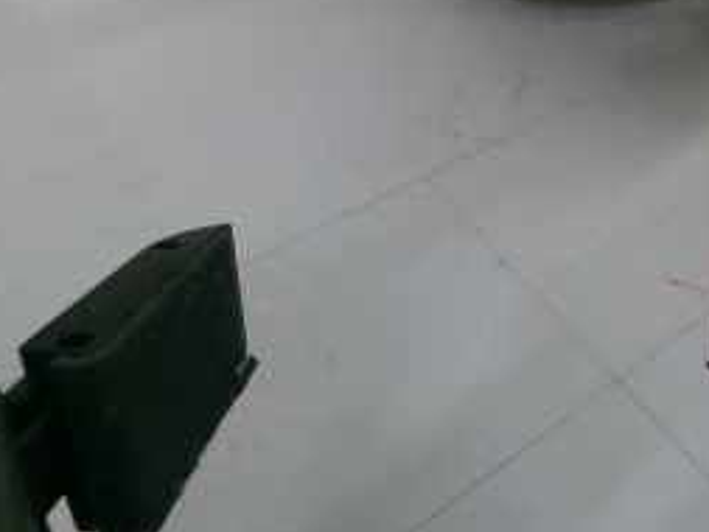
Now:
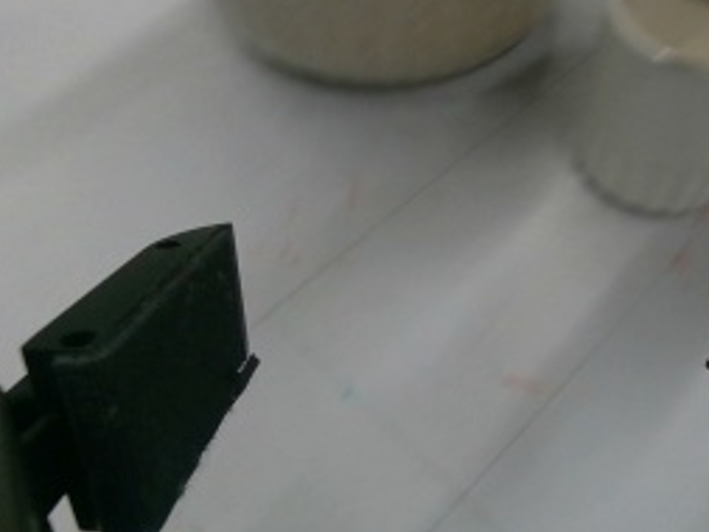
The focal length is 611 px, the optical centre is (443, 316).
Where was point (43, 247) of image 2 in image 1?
[206, 81]
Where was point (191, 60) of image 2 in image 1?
out of view
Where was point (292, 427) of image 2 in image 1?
[441, 283]
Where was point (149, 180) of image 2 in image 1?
[317, 41]
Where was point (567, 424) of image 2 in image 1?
out of view
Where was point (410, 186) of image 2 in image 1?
[580, 88]
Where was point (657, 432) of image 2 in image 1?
out of view
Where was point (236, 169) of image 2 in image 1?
[404, 45]
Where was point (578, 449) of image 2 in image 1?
out of view
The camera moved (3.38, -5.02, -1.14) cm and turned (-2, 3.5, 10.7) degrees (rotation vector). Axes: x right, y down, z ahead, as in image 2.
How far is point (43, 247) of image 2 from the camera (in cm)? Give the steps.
In image 1: (206, 81)
Lens distortion: small
Without the rotation = (206, 81) rotated by (2, -3.5, -10.7) degrees = (115, 103)
Shift in y = 103 - 247 = -144 px
Pixels from centre = 103 - 316 = -213 px
Depth = (focal length × move down - pixels from centre × move ahead) / shift = (611 × (-5.02) - (-213) × (-1.14)) / (-144) = (-3067.22 - 242.82) / (-144) = -3310.04 / (-144) = 23.0 cm
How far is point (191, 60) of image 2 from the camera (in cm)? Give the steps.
In image 1: out of view, so can't triangulate
Depth ≈ 28.1 cm
